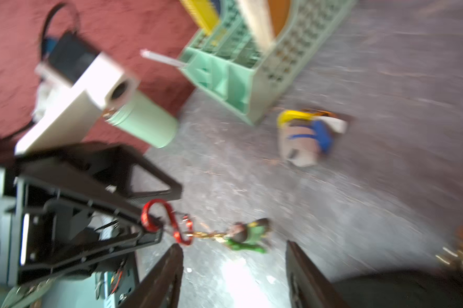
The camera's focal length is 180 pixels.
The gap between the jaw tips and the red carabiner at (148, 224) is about 61 millimeters.
